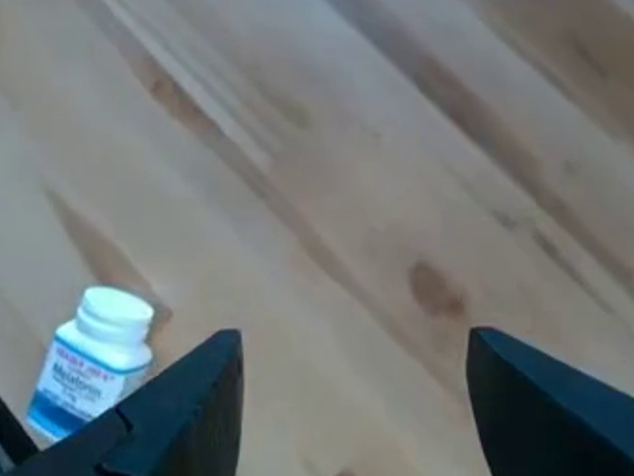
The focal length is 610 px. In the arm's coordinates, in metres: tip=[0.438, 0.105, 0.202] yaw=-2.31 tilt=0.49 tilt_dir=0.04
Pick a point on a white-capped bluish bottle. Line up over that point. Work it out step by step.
White-capped bluish bottle: pixel (99, 354)
Going straight down, the gripper lands at: (475, 279)
Offset right in the picture: about -0.188 m
Offset up in the picture: about -0.042 m
Picture right, in the arm's axes = (cos(yaw), sin(yaw)) = (cos(-2.31), sin(-2.31)) = (-0.674, -0.739)
Picture up, in the arm's axes = (-sin(yaw), cos(yaw)) = (0.739, -0.674)
Move = offset right * picture right + offset up * picture up = -0.188 * (-0.674, -0.739) + (-0.042) * (0.739, -0.674) = (0.096, 0.167) m
Target = tip + move = (0.438, 0.105) + (0.096, 0.167) = (0.534, 0.272) m
Length of the move = sqrt(0.096^2 + 0.167^2) = 0.193 m
Already lined up (within 0.02 m)? 0.193 >= 0.02, so no
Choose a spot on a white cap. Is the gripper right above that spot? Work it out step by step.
White cap: pixel (116, 314)
Going straight down, the gripper lands at: (475, 279)
Offset right in the picture: about -0.184 m
Offset up in the picture: about -0.021 m
Picture right, in the arm's axes = (cos(yaw), sin(yaw)) = (cos(-2.31), sin(-2.31)) = (-0.674, -0.739)
Picture up, in the arm's axes = (-sin(yaw), cos(yaw)) = (0.739, -0.674)
Move = offset right * picture right + offset up * picture up = -0.184 * (-0.674, -0.739) + (-0.021) * (0.739, -0.674) = (0.108, 0.150) m
Target = tip + move = (0.438, 0.105) + (0.108, 0.150) = (0.546, 0.255) m
Length of the move = sqrt(0.108^2 + 0.150^2) = 0.185 m
Lined up (within 0.02 m)? 0.185 >= 0.02, so no
